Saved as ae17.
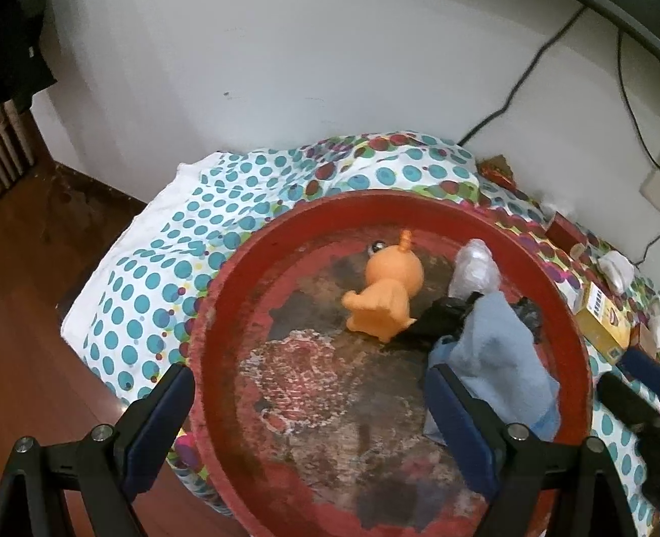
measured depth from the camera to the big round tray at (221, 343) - 209 mm
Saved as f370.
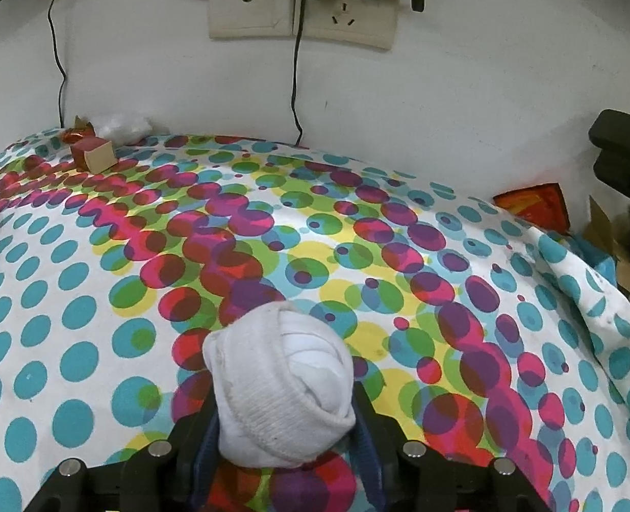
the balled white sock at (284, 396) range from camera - 84 mm
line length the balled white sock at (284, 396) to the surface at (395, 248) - 138 mm
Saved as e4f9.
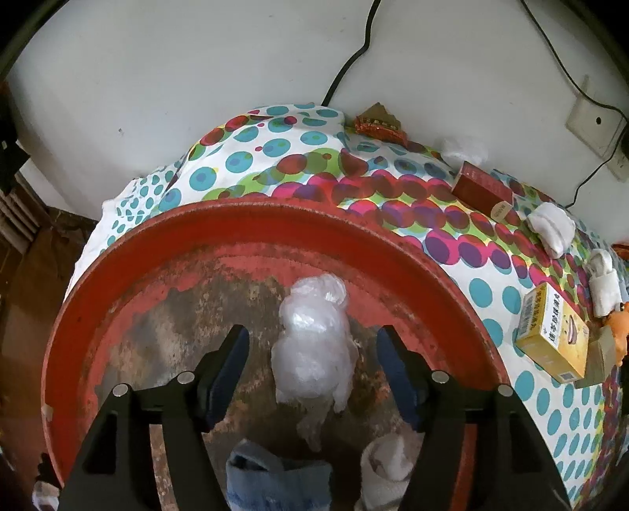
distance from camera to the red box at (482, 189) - 175 mm
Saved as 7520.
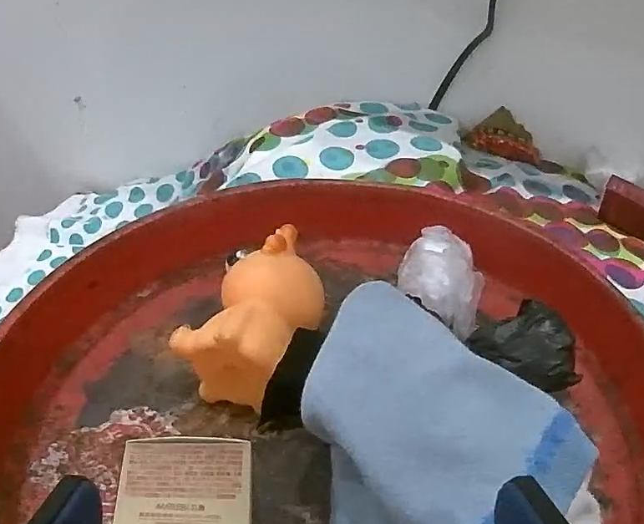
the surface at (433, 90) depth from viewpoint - 444 mm
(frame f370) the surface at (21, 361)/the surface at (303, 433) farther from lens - The surface at (21, 361)
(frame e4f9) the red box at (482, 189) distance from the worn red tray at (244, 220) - 206 mm
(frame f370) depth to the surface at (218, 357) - 96 mm
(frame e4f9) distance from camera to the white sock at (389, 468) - 79 mm
